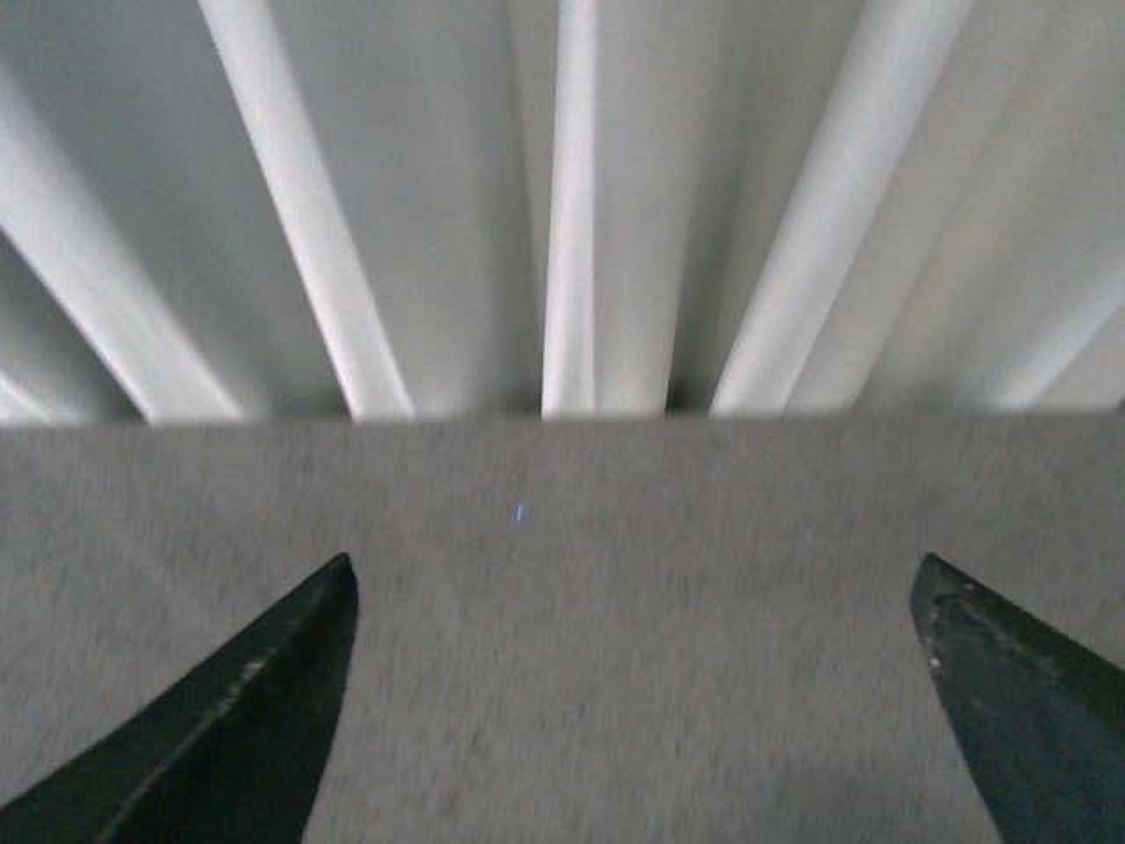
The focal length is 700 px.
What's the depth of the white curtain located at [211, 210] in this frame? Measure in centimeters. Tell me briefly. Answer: Roughly 40.0 cm.
